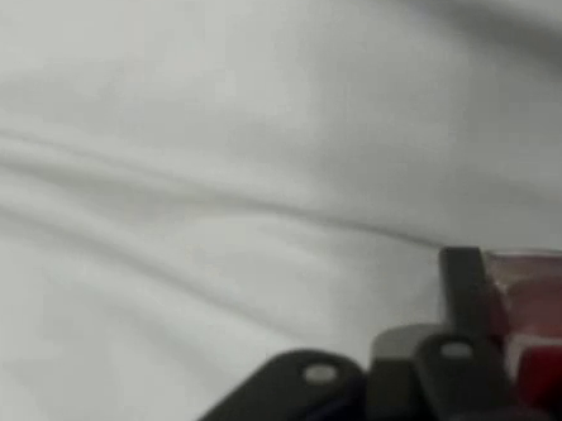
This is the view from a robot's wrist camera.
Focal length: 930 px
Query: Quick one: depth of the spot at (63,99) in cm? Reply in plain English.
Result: The distance from the camera to the spot at (63,99) is 29.7 cm.
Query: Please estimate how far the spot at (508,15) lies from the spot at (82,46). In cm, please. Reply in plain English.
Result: In the real scene, the spot at (508,15) and the spot at (82,46) are separated by 12.8 cm, point to point.
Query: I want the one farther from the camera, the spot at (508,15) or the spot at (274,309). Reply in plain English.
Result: Given the spot at (508,15) and the spot at (274,309), the farther one from the lens is the spot at (274,309).
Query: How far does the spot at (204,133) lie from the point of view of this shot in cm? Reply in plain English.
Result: The distance from the camera to the spot at (204,133) comes out to 28.7 cm.
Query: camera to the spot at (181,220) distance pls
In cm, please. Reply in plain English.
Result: The distance from the camera to the spot at (181,220) is 29.7 cm.
